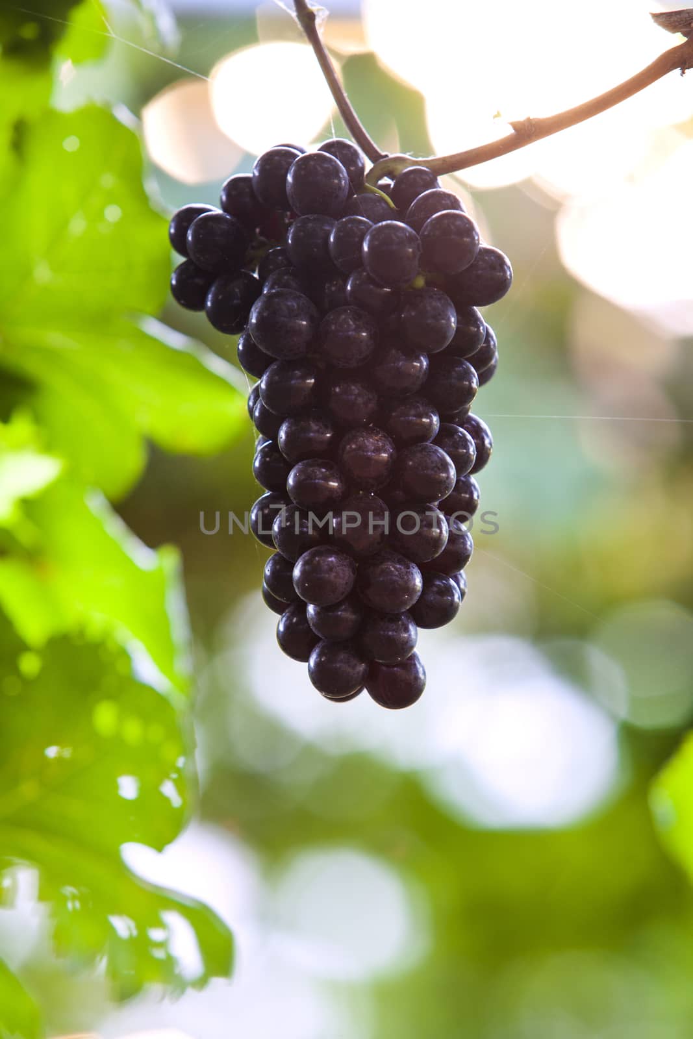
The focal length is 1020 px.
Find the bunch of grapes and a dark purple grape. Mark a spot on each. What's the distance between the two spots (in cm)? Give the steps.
Bunch of grapes: pixel (353, 398), depth ≈ 30.5 cm
Dark purple grape: pixel (284, 325), depth ≈ 29.6 cm
Difference across the image ≈ 2.9 cm
Depth difference = 30.5 − 29.6 = 0.9 cm
Straight-line distance = √(difference across the image² + depth difference²) = √(2.9² + 0.9²) = 3.0 cm
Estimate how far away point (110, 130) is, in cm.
40.4
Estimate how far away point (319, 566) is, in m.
0.299
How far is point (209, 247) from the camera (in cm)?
33.2
